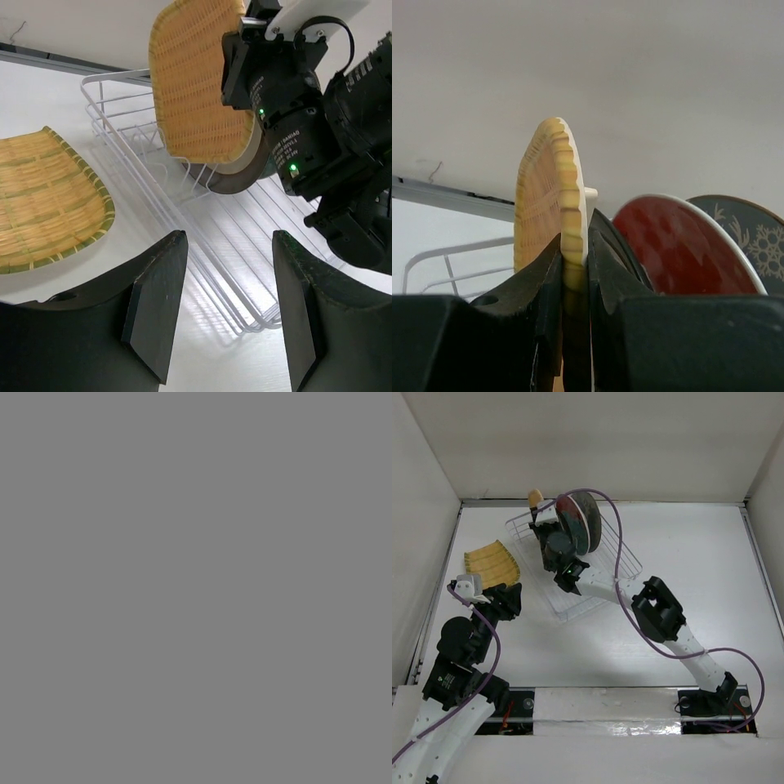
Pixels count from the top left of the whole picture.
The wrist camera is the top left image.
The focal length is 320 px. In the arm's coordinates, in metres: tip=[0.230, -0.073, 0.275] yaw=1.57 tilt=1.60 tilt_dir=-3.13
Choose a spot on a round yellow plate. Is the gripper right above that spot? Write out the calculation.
Round yellow plate: at (197, 78)
Where the gripper would land: (155, 370)
Error right in the image ≈ -0.019 m (measured parallel to the ground, though from here the point appears right of the landing spot)
Error up in the image ≈ 0.285 m
Image right, in the arm's axes = (cos(yaw), sin(yaw)) = (cos(1.57), sin(1.57)) = (0.001, 1.000)
Image up, in the arm's axes = (-sin(yaw), cos(yaw)) = (-1.000, 0.001)
Move = error right × image right + error up × image up = -0.019 × (0.001, 1.000) + 0.285 × (-1.000, 0.001) = (-0.285, -0.019) m
Goal = tip + move = (0.230, -0.073) + (-0.285, -0.019) = (-0.055, -0.092) m
Distance to move = √((-0.285)² + (-0.019)²) = 0.286 m
Lined up (within 0.02 m)? 0.286 ≥ 0.02, so no
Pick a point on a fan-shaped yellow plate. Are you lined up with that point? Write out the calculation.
Fan-shaped yellow plate: at (34, 200)
Where the gripper would land: (155, 370)
Error right in the image ≈ -0.187 m
Error up in the image ≈ 0.183 m
Image right, in the arm's axes = (cos(yaw), sin(yaw)) = (cos(1.57), sin(1.57)) = (0.001, 1.000)
Image up, in the arm's axes = (-sin(yaw), cos(yaw)) = (-1.000, 0.001)
Move = error right × image right + error up × image up = -0.187 × (0.001, 1.000) + 0.183 × (-1.000, 0.001) = (-0.183, -0.187) m
Goal = tip + move = (0.230, -0.073) + (-0.183, -0.187) = (0.047, -0.260) m
Distance to move = √((-0.183)² + (-0.187)²) = 0.262 m
Lined up (within 0.02 m)? 0.262 ≥ 0.02, so no
